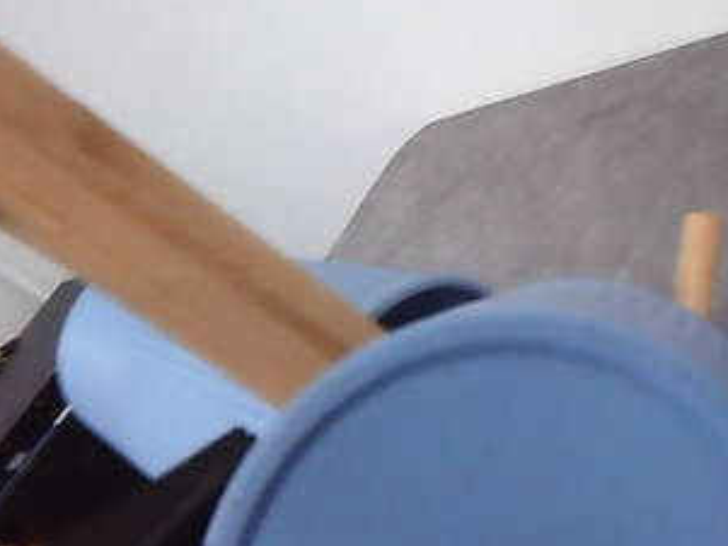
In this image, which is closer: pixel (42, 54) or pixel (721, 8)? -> pixel (721, 8)
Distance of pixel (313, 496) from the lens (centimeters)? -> 10.0 centimeters
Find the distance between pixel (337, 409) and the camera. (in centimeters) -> 10.0 centimeters
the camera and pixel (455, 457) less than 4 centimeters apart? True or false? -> false
